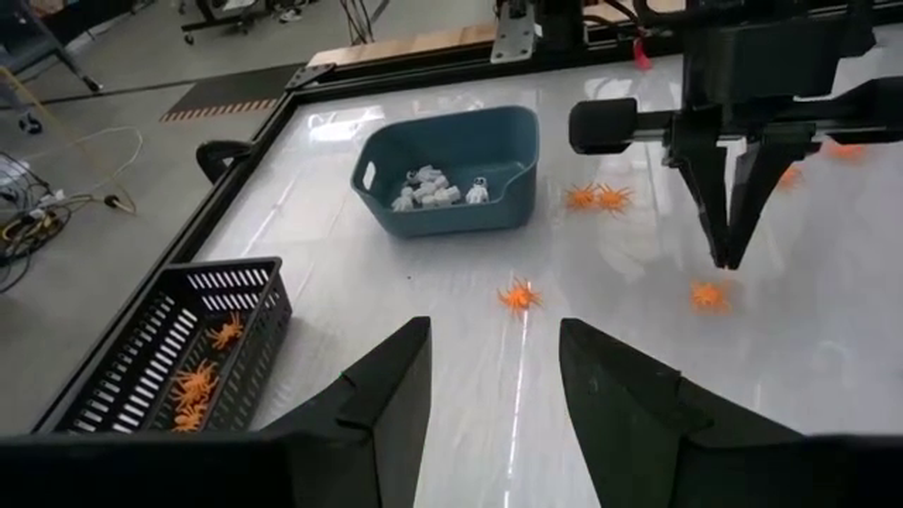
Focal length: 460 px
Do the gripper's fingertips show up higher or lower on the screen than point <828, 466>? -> higher
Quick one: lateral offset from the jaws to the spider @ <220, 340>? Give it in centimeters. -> 19.8 centimeters to the left
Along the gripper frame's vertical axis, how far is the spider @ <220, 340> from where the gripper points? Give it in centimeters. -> 13.0 centimeters down
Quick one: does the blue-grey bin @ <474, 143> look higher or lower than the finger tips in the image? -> higher
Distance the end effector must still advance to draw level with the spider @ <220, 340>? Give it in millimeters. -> 221 millimeters
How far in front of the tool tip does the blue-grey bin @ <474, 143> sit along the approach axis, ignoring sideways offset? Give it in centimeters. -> 34.0 centimeters
